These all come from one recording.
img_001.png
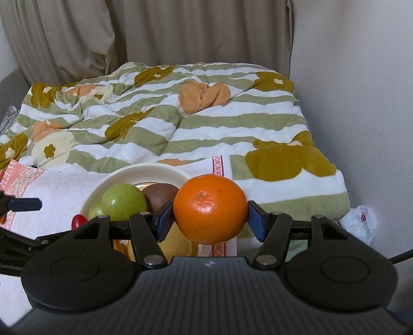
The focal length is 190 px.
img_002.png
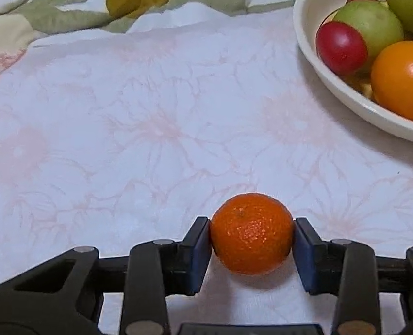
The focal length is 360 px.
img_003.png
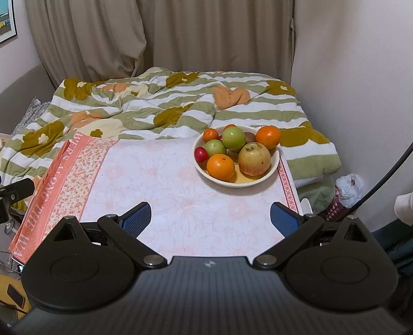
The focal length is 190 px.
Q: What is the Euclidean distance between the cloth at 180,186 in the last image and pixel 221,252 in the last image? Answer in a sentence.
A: The estimated distance from pixel 221,252 in the last image to the cloth at 180,186 in the last image is 0.172 m.
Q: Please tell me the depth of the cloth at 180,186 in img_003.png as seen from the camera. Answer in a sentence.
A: From where the picture was taken, the cloth at 180,186 in img_003.png is about 0.414 m away.
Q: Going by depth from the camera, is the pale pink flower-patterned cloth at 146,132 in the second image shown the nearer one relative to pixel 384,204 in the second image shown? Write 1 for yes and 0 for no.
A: 0
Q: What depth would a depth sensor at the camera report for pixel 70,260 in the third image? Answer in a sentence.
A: Pixel 70,260 in the third image appears at a camera distance of 0.046 m.
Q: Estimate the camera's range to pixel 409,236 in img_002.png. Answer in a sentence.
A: The distance between the camera and pixel 409,236 in img_002.png comes out to 0.176 m.
